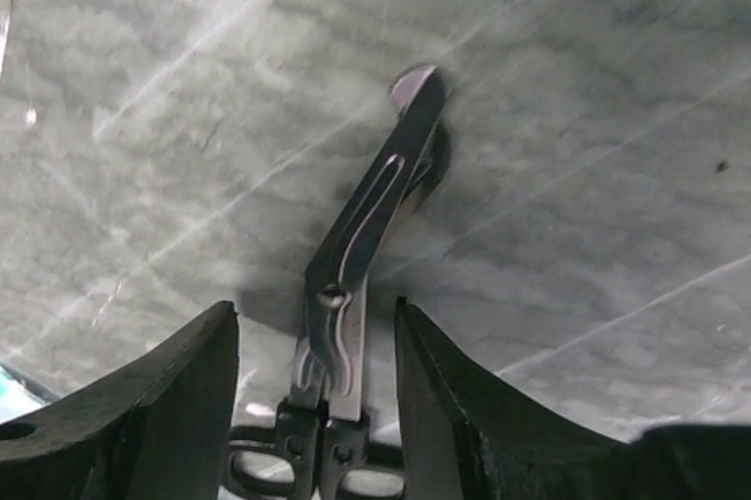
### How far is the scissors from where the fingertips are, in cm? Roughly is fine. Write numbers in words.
Four centimetres.

